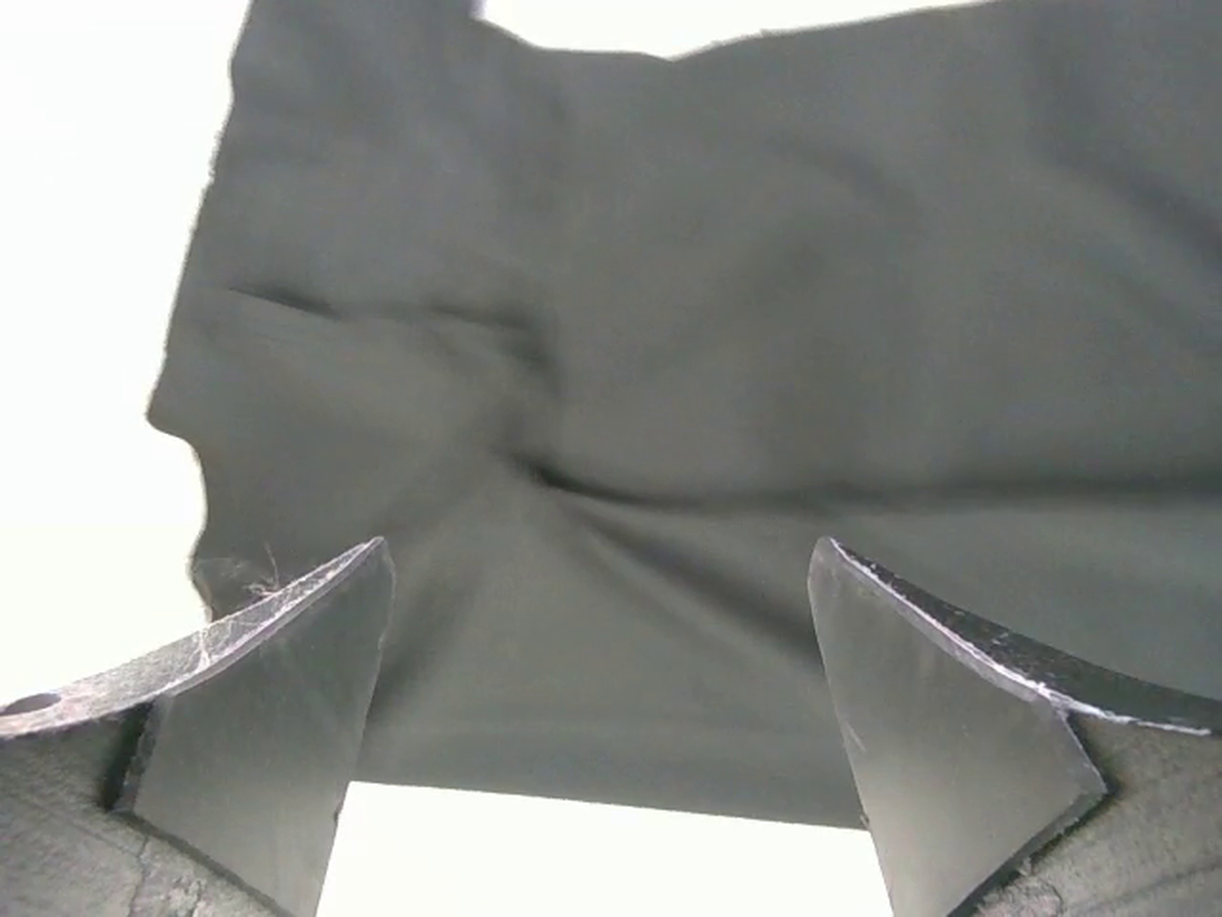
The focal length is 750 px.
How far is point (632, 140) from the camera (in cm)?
26.6
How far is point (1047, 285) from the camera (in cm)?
22.8
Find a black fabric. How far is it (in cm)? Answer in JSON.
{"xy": [600, 329], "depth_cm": 27.7}
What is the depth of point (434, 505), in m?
0.309
